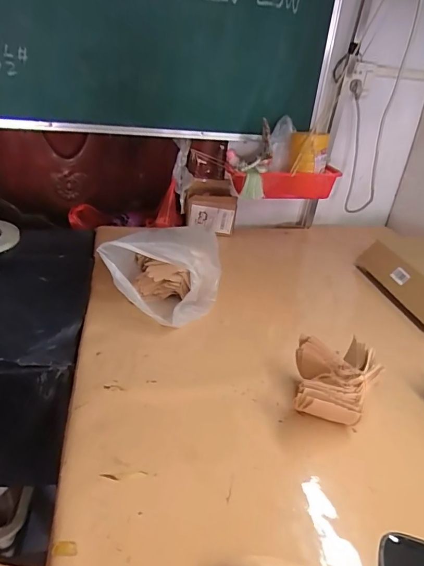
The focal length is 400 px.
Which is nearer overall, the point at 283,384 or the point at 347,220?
the point at 283,384

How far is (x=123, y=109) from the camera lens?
1080 millimetres

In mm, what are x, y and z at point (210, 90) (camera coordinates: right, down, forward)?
(-4, -574, 1180)

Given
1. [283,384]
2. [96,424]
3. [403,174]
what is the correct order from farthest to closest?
[403,174], [283,384], [96,424]

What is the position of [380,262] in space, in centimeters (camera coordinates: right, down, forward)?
(45.7, -5.4, 107.1)

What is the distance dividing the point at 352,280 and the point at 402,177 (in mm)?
462

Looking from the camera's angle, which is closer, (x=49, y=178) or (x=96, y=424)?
(x=96, y=424)

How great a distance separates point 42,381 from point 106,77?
79.2cm

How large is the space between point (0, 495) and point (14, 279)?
0.612m

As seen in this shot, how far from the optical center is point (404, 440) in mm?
620

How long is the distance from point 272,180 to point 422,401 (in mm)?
624

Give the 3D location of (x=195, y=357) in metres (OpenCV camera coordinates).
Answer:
(-0.030, 0.139, 0.733)

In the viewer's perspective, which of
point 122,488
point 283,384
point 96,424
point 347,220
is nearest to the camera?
point 122,488

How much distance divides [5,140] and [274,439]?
48.89 inches

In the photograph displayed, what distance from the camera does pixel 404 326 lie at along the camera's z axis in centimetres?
92.5

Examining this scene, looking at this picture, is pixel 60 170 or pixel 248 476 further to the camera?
pixel 60 170

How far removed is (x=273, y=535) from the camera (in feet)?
1.500

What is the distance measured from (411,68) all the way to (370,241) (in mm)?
588

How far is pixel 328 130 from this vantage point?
1059mm

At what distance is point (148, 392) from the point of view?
2.070 ft

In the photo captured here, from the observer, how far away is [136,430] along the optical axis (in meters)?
0.566

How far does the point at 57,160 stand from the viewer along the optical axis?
135.2 centimetres

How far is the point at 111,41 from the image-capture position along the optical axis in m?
1.012
